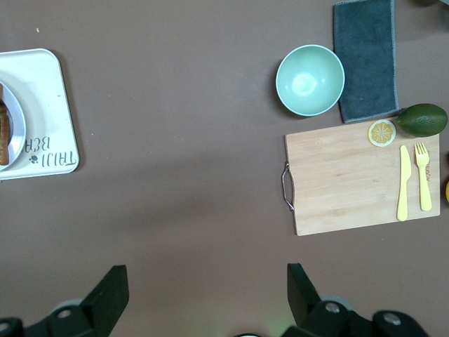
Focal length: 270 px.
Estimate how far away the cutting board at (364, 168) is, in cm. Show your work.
Actual size ≈ 23.6 cm
Edge pixels: (358, 123), (373, 224)
Apparent size = √((373 - 358)² + (224 - 123)²) = 102 px
Depth = focal length · actual size / apparent size = 270 · 23.6 / 102 = 62.5 cm
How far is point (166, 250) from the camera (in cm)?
64.8
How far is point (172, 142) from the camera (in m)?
0.600
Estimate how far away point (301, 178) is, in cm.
60.1
